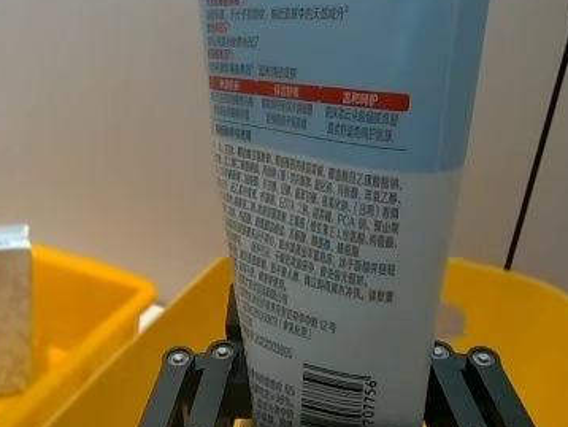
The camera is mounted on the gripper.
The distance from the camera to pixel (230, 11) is 0.118 m.
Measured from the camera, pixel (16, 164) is 0.511 m away.
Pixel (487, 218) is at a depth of 0.421 m.
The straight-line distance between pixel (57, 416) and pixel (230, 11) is 0.171 m.
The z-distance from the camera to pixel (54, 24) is 0.455 m.
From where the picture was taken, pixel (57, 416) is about 0.227 m away.
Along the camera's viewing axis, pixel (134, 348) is 0.273 m out.
